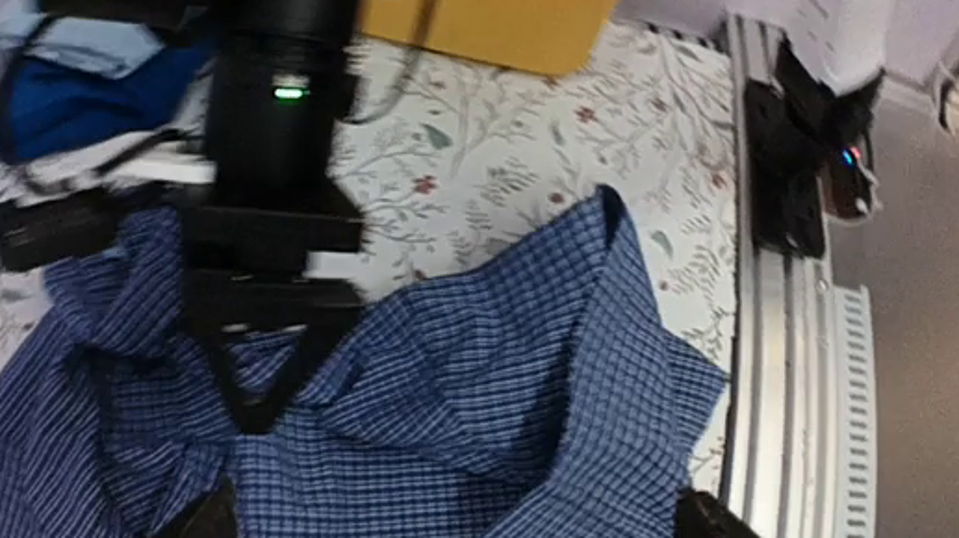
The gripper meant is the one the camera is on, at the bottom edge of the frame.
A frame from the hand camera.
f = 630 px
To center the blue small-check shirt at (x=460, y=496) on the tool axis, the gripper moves 0.4 cm right and 22.6 cm down.
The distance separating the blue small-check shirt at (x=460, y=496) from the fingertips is 29.3 cm.
